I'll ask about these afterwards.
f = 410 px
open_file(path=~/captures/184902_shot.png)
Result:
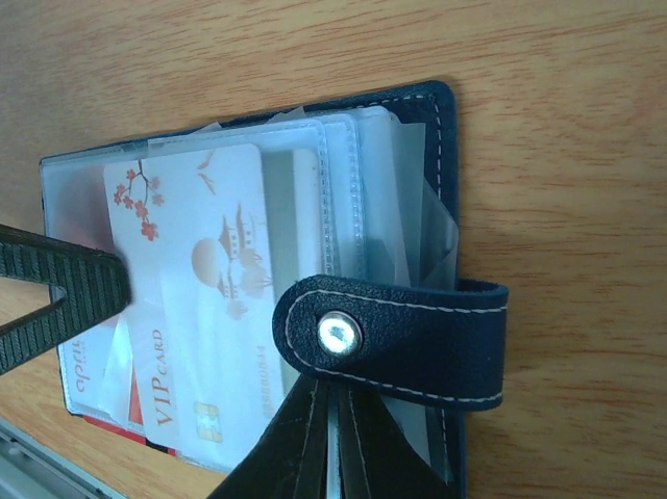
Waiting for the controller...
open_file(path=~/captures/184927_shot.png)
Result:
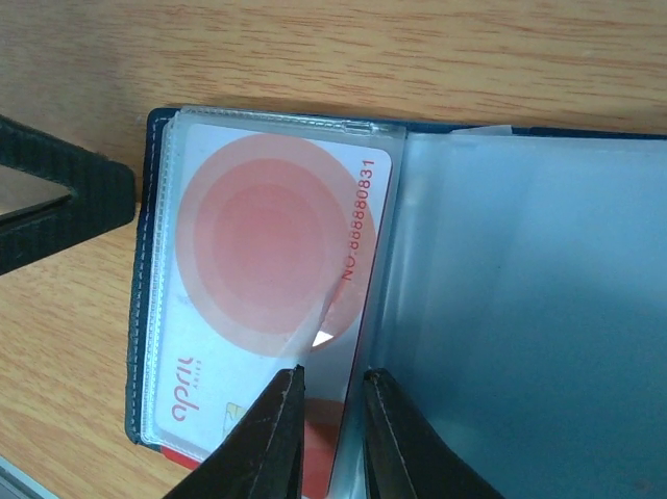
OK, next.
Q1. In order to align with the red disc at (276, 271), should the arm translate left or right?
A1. Left.

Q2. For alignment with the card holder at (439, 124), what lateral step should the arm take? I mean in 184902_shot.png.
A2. Right by 0.021 m.

